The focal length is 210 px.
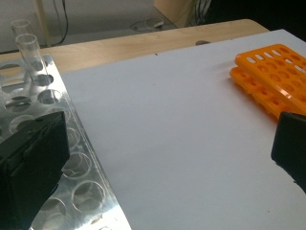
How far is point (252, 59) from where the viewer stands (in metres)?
0.330

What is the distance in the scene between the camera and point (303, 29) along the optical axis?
40.33 inches

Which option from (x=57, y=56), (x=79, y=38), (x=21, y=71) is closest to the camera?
(x=21, y=71)

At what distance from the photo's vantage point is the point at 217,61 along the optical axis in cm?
39.3

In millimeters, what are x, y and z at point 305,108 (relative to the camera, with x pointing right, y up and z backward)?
(192, 8, -264)

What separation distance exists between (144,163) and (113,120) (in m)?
0.070

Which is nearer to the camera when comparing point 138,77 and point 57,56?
point 138,77

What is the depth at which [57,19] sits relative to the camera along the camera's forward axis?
1.638 meters

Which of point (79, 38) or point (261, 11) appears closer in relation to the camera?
point (261, 11)

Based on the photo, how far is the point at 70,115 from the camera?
165mm

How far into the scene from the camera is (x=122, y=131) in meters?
0.253

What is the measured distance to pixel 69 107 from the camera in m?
0.170

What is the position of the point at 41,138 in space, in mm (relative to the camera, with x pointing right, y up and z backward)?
(-37, -8, -69)

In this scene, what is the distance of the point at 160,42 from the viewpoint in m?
0.446

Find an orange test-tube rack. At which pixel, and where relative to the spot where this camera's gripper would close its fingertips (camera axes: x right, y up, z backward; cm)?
(290,81), offset (18.9, 5.5, -18.5)

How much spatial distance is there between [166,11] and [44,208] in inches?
86.34

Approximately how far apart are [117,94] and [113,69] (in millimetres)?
57

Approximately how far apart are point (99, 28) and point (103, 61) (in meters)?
1.536
